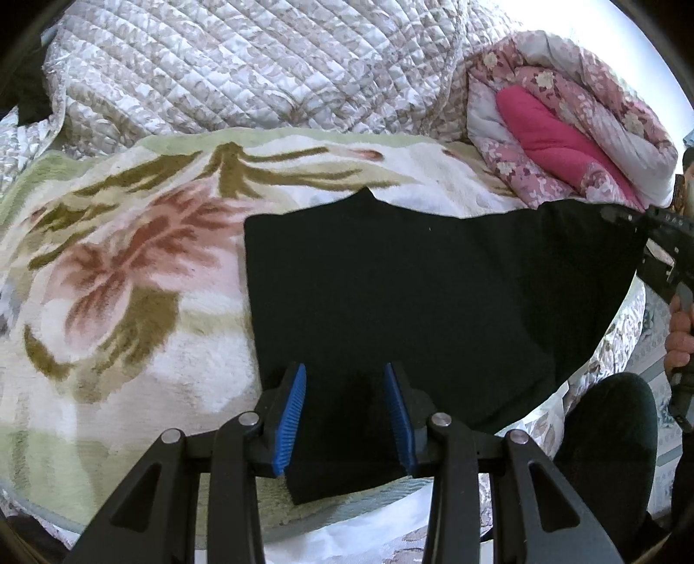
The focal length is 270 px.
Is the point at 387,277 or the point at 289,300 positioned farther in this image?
the point at 387,277

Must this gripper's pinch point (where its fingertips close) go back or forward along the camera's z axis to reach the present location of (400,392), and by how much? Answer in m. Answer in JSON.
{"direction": "back", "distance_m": 0.034}

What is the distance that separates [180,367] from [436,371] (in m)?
0.155

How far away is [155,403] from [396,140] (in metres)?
0.502

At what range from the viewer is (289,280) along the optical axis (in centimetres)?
17.1

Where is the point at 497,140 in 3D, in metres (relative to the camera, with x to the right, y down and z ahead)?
(0.327, -0.335, 0.422)

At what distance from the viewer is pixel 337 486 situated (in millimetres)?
104

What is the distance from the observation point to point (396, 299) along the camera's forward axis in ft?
0.585

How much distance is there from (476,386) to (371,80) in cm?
49.8

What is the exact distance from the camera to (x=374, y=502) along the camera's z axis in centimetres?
11.2

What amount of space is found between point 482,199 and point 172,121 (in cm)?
50.1

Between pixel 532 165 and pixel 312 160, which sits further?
pixel 532 165

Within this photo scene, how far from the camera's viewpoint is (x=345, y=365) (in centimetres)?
14.9

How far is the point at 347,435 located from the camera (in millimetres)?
126

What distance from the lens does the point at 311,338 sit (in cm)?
15.2

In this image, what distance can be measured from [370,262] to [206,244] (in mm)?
131

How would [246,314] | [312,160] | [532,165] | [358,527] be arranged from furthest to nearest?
[532,165] > [312,160] > [246,314] > [358,527]

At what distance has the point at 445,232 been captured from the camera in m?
0.232

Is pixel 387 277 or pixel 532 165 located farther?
pixel 532 165

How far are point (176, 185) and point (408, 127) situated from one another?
45.6cm

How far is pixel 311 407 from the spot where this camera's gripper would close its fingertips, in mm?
28

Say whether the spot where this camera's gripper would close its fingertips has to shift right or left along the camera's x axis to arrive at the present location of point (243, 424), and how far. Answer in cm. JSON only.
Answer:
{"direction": "left", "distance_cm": 3.2}

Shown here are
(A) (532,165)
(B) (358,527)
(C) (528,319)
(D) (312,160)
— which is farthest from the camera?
(A) (532,165)

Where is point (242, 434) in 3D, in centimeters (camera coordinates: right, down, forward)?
(-3.0, 4.1, 6.9)

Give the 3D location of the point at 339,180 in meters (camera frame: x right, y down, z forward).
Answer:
(-0.004, -0.134, 0.283)

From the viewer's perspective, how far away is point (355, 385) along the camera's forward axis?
14.3 cm

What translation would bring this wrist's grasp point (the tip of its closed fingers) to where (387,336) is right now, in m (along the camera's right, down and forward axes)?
(0.028, -0.011, 0.033)
